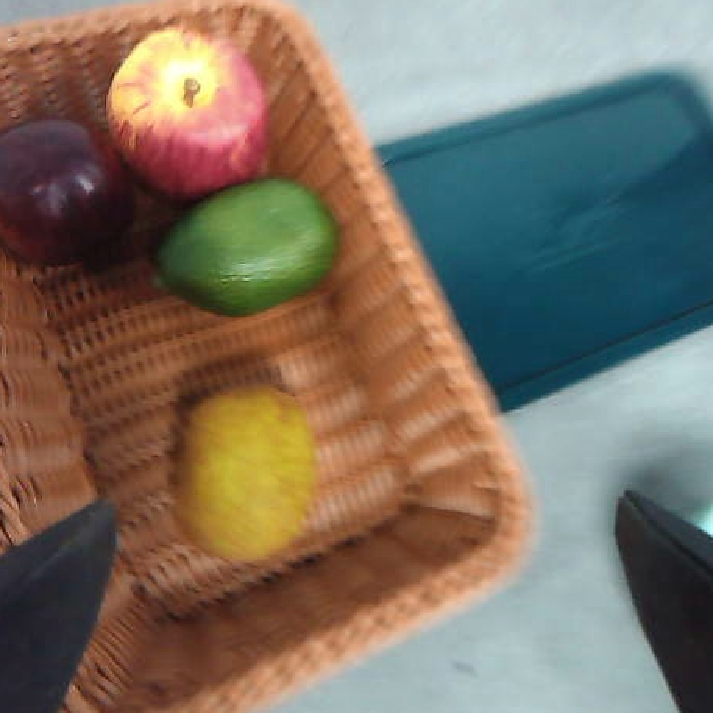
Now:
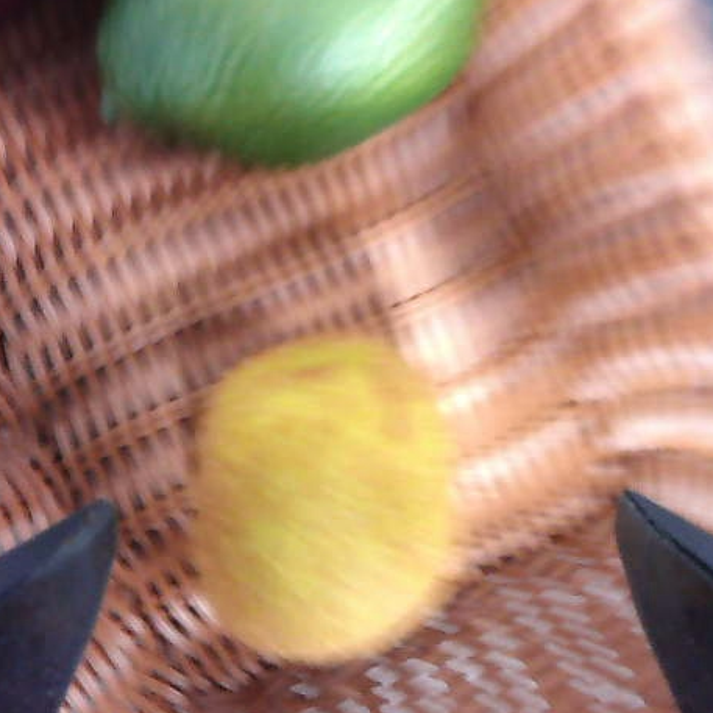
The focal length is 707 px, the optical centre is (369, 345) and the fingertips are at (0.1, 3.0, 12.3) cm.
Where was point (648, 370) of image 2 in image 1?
[421, 425]
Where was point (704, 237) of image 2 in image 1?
[436, 346]
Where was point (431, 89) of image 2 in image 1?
[310, 282]
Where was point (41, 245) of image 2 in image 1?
[103, 352]
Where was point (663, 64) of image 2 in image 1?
[413, 272]
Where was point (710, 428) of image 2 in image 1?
[449, 449]
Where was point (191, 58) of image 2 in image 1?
[201, 260]
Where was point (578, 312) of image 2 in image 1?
[388, 398]
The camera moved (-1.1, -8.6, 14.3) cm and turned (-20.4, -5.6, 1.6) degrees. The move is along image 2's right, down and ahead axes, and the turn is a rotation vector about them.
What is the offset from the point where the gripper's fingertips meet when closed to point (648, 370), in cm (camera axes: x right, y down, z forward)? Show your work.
Same point in image 1: (421, 425)
Lens distortion: small
Without the rotation = (421, 425) rotated by (20.4, 5.6, -1.6) degrees = (493, 166)
Parallax in y = 166 − 370 = -204 px
Pixels from centre = 166 − 345 = -179 px
Depth = (focal length × move down − pixels from centre × move ahead) / parallax = (707 × (-8.6) − (-179) × 14.3) / (-204) = (-6080.2 − (-2559.7)) / (-204) = -3520.5 / (-204) = 17.3 cm
Right of the camera = (x − centre x) × depth / focal length = (648 − 369) × 17.3 / 707 = 6.8 cm
Down from the camera = (y − centre y) × depth / focal length = (370 − 345) × 17.3 / 707 = 0.6 cm
From the fingertips = (right, down, depth) − fingertips = (6.8, 0.6, 17.3) − (0.1, 3.0, 12.3) = (6.7, -2.4, 5.0) cm
Would closing now pinch that exact spot? no
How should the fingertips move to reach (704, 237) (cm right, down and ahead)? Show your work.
Same point in image 1: (436, 346)
Lens distortion: small
Without the rotation = (436, 346) rotated by (20.4, 5.6, -1.6) degrees = (511, 78)
Parallax in x = 511 − 704 = -193 px
Pixels from centre = 511 − 369 = 142 px
Depth = (focal length × move right − pixels from centre × move ahead) / parallax = (707 × (-1.1) − 142 × 14.3) / (-193) = (-777.7 − 2030.6) / (-193) = -2808.3 / (-193) = 14.6 cm
Right of the camera = (x − centre x) × depth / focal length = (704 − 369) × 14.6 / 707 = 6.9 cm
Down from the camera = (y − centre y) × depth / focal length = (237 − 345) × 14.6 / 707 = -2.2 cm
From the fingertips = (right, down, depth) − fingertips = (6.9, -2.2, 14.6) − (0.1, 3.0, 12.3) = (6.8, -5.2, 2.3) cm
Would closing now pinch that exact spot? no
